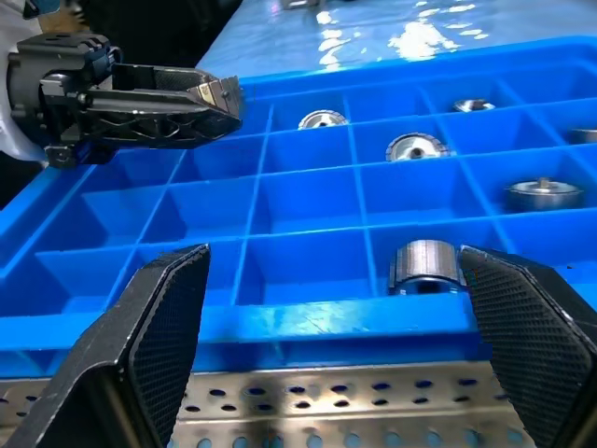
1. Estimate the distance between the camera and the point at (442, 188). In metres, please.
Roughly 0.194 m.
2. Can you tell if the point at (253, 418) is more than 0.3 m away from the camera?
Nope.
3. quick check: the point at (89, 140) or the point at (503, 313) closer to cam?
The point at (503, 313).
